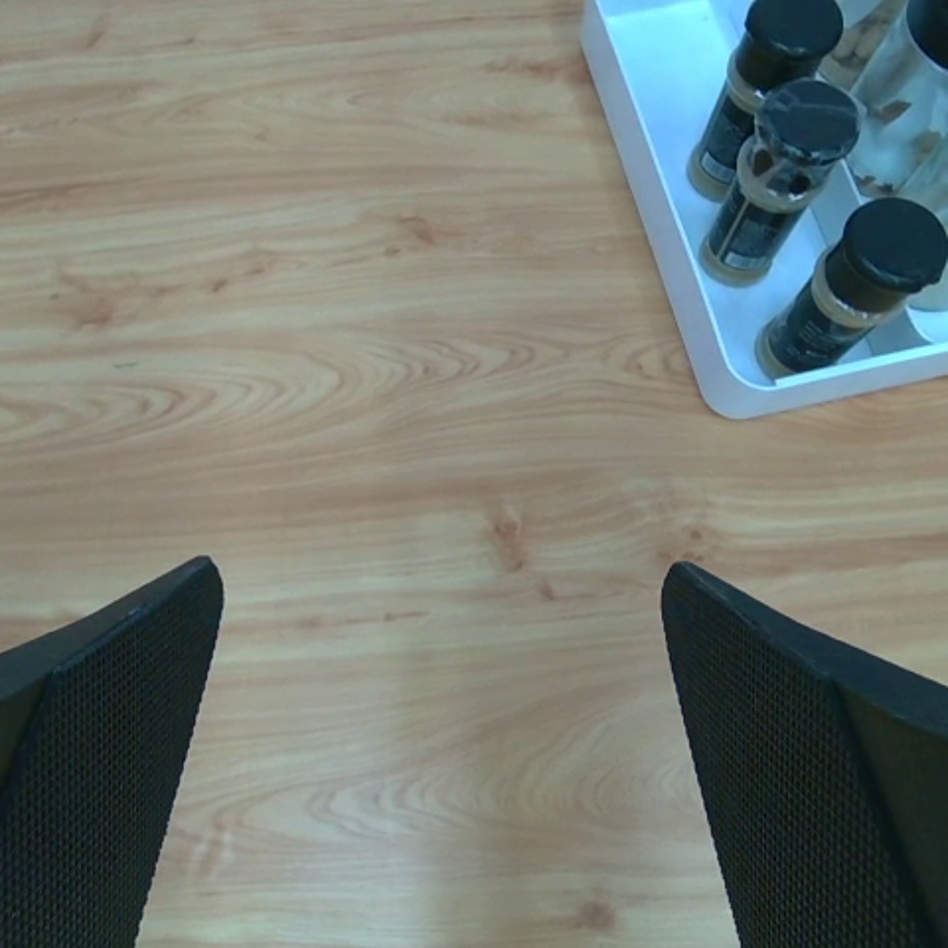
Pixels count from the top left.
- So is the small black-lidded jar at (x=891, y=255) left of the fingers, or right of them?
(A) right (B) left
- (A) right
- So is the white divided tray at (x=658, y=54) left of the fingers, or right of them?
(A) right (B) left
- (A) right
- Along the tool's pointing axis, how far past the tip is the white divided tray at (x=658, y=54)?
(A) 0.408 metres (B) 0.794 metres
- (A) 0.408 metres
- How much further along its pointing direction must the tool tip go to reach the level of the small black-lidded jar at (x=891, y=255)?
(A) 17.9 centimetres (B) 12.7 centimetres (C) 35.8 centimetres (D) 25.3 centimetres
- (A) 17.9 centimetres
